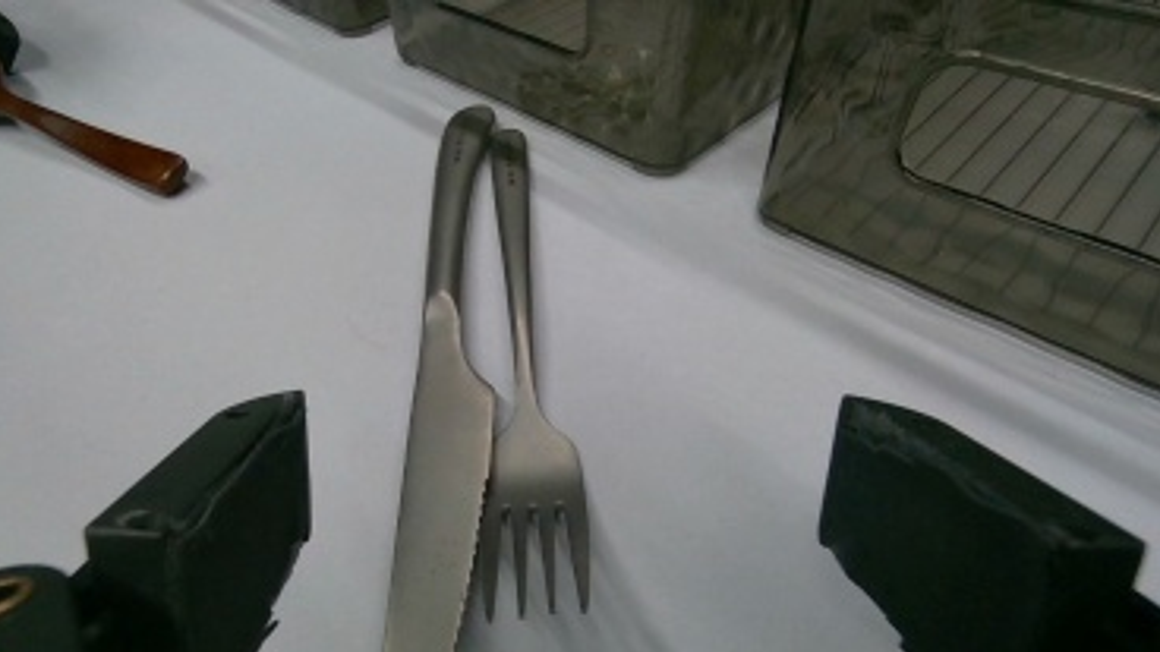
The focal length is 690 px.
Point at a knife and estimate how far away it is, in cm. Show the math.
Location: (449, 448)
Endpoints: (410, 429), (489, 437)
Size in pixels = sqrt((489 - 410)^2 + (437 - 429)^2) = 79 px
True size: about 1.9 cm
Depth = focal length * true size / size in pixels = 690 * 1.9 / 79 = 16.6 cm
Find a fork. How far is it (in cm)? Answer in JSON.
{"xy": [537, 489], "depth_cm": 15.2}
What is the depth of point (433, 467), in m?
0.155
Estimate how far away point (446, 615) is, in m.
0.130
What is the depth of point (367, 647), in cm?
13.5
